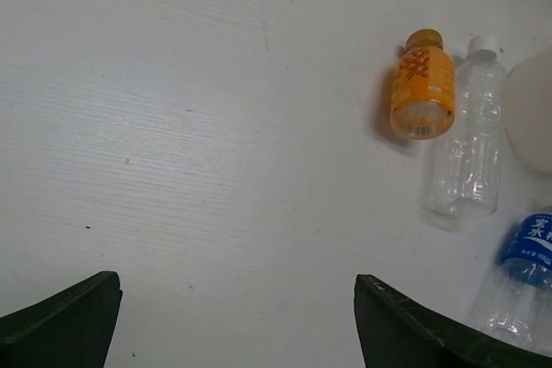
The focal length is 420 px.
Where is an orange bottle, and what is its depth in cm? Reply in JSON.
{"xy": [423, 92], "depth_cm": 40.8}
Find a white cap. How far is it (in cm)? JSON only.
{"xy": [480, 42], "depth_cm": 47.9}
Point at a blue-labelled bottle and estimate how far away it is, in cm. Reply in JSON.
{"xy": [517, 293], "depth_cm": 52.7}
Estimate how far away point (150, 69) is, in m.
0.375
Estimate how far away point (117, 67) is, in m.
0.364
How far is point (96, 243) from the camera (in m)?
0.351
